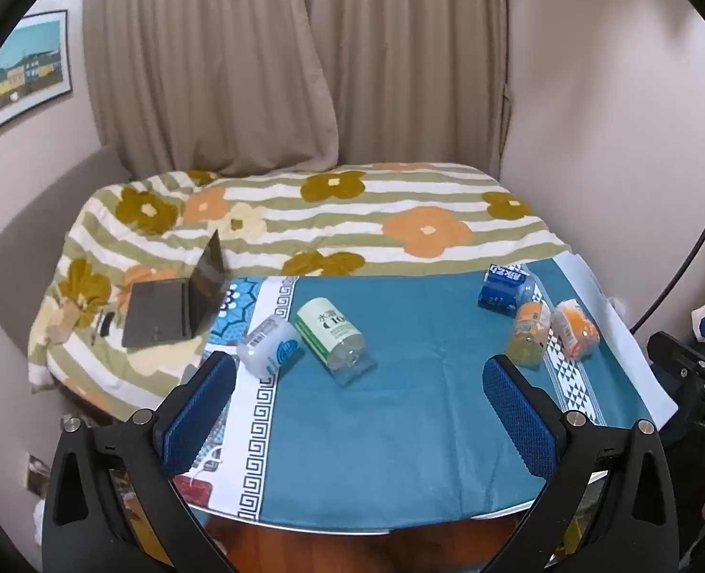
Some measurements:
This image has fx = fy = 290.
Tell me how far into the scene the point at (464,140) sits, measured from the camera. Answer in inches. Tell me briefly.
52.3 inches or so.
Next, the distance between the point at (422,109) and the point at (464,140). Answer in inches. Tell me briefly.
Around 11.0 inches, point to point.
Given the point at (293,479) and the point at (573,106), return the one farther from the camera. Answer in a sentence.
The point at (573,106) is farther.
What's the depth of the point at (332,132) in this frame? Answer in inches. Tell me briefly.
Around 46.7 inches.
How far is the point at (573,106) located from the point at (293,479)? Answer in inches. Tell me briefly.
Best guess: 50.6 inches.
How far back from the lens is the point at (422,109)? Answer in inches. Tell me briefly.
48.8 inches.
